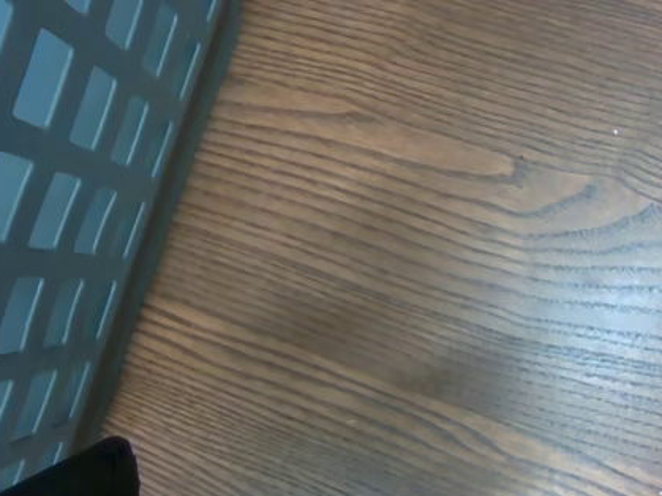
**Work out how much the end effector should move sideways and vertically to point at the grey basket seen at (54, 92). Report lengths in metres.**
0.099 left, 0.058 up

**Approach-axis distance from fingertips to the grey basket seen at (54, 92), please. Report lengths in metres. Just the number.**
0.085

